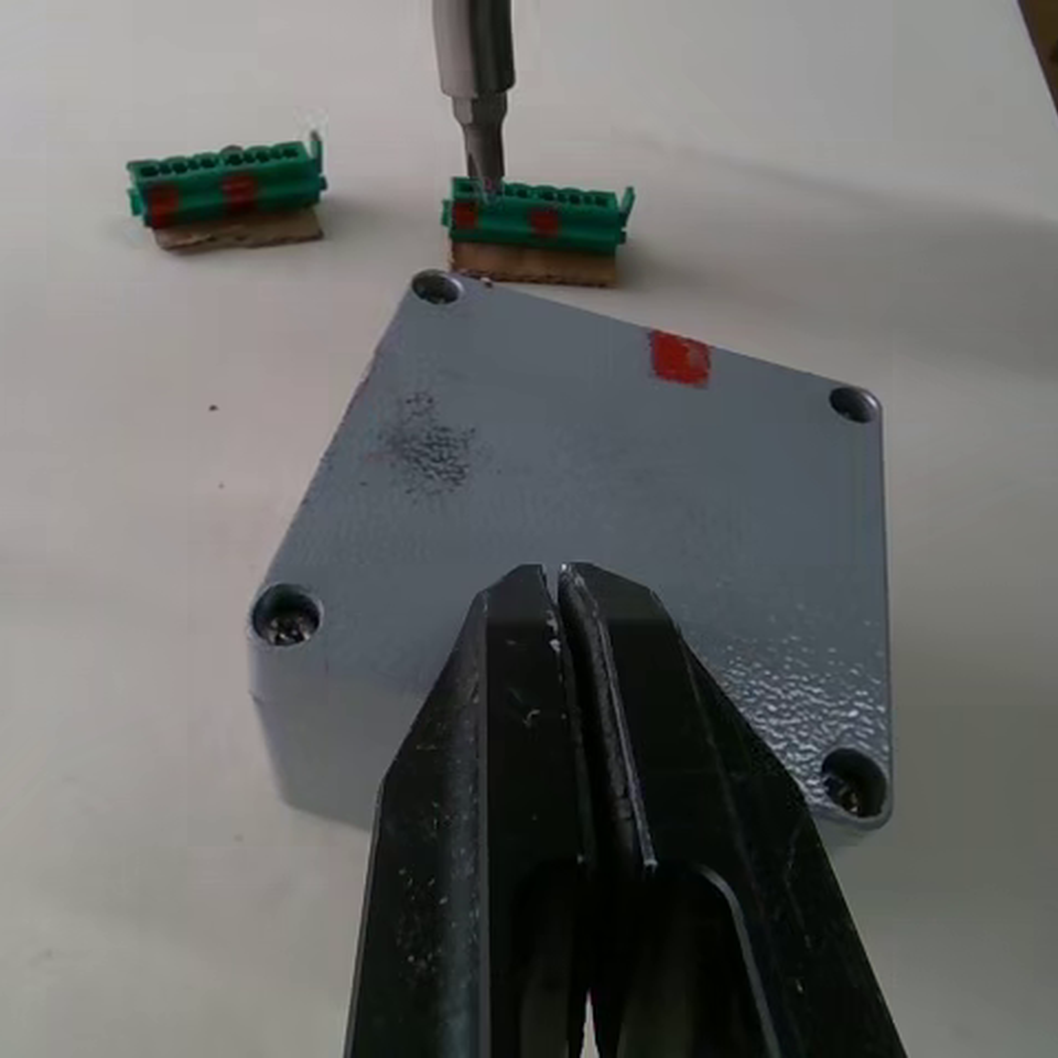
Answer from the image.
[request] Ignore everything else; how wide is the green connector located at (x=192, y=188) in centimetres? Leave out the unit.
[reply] 1.6
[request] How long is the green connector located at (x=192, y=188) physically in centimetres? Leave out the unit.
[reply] 4.8
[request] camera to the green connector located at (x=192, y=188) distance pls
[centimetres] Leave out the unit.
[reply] 21.5
